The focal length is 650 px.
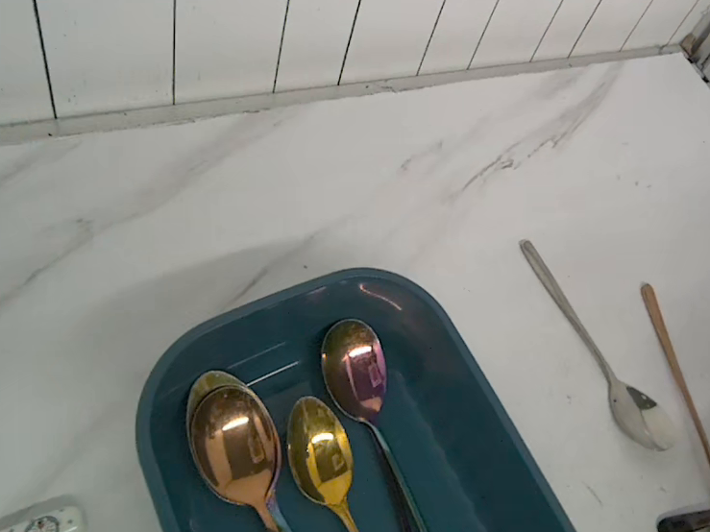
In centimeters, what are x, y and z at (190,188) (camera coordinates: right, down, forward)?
(-10.5, -5.0, 44.5)

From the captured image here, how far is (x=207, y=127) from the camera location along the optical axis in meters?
0.47

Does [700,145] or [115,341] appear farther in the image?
[700,145]

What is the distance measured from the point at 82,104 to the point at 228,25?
0.11 metres

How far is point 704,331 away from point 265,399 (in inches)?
13.77

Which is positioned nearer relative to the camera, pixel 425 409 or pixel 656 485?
pixel 425 409

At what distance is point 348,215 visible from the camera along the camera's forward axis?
0.46 metres

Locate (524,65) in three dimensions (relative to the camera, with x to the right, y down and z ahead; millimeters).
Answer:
(169, -185, 608)

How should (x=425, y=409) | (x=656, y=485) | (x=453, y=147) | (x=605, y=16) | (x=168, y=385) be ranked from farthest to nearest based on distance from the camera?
(x=605, y=16)
(x=453, y=147)
(x=656, y=485)
(x=425, y=409)
(x=168, y=385)

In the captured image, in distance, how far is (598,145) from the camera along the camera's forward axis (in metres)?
0.57

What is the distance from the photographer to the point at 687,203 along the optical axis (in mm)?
564

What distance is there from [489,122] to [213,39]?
237 mm

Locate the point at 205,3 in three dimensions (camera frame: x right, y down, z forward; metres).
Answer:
(-0.094, -0.161, 0.424)

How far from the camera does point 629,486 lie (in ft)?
1.35

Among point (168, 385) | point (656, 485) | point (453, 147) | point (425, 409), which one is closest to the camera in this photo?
point (168, 385)

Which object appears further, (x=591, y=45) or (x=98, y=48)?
(x=591, y=45)

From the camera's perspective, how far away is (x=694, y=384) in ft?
1.52

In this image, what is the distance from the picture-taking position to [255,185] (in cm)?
45.8

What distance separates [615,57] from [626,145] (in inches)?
5.21

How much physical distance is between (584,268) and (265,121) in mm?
267

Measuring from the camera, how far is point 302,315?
0.36 meters

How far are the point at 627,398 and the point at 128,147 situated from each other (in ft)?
1.24

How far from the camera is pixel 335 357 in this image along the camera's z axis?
369mm
